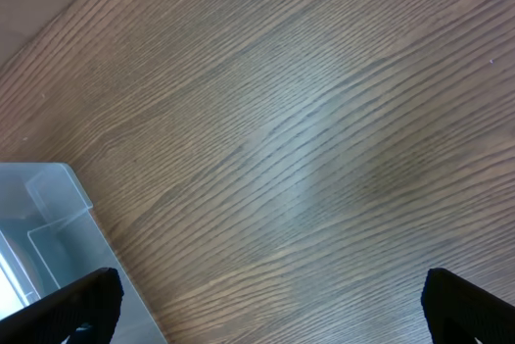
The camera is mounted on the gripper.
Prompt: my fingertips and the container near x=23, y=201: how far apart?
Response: 36.2 cm from the fingertips.

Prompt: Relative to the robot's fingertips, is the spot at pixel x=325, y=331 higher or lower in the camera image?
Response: The spot at pixel x=325, y=331 is lower in the camera image.

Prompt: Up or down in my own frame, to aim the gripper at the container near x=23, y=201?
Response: Go down.

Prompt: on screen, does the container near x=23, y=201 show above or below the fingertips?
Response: In the frame, the container near x=23, y=201 is above the fingertips.

